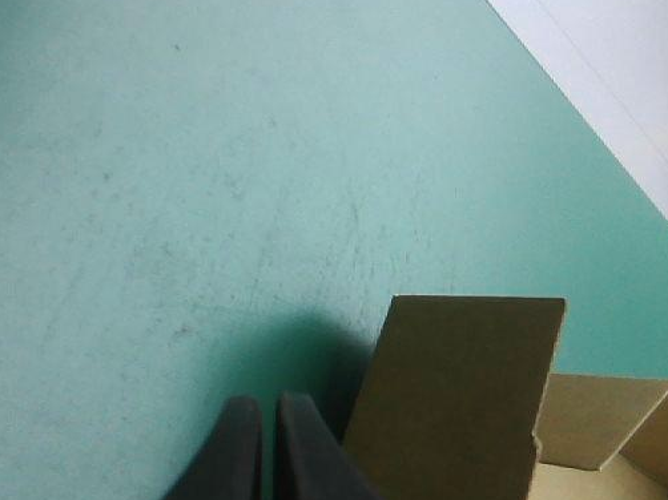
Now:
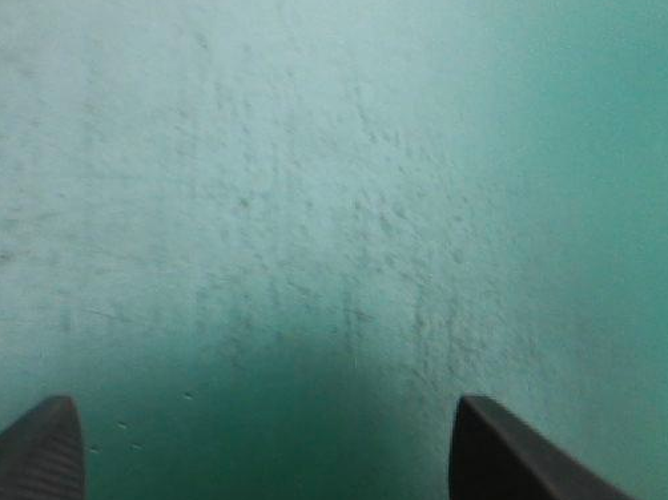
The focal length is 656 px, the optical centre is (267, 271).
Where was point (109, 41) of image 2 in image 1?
[297, 194]
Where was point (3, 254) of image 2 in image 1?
[183, 327]
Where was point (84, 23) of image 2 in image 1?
[285, 175]
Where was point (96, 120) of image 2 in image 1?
[272, 248]
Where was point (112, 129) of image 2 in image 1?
[280, 258]
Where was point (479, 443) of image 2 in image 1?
on the gripper
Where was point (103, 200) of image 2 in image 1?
[259, 310]
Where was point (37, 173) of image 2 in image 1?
[222, 274]
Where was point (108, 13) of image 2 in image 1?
[302, 174]
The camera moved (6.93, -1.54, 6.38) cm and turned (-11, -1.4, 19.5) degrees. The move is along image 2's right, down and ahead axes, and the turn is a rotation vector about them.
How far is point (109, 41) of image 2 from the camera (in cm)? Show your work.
Same point in image 1: (297, 194)
Lens distortion: small
With the camera's turn undone = (297, 194) rotated by (11, 1.4, -19.5) degrees = (264, 55)
Disparity in x = 264 - 109 = 155 px
Pixels from centre = 264 - 267 = -3 px
Depth = (focal length * move right - pixels from centre * move ahead) / disparity = (656 * 6.93 - (-3) * 6.38) / 155 = (4546.08 - (-19.14)) / 155 = 4565.22 / 155 = 29.5 cm
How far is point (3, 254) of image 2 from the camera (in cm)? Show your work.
Same point in image 1: (183, 327)
Lens distortion: small
With the camera's turn undone = (183, 327) rotated by (11, 1.4, -19.5) degrees = (201, 225)
Disparity in x = 201 - 3 = 198 px
Pixels from centre = 201 - 267 = -66 px
Depth = (focal length * move right - pixels from centre * move ahead) / disparity = (656 * 6.93 - (-66) * 6.38) / 198 = (4546.08 - (-421.08)) / 198 = 4967.16 / 198 = 25.1 cm
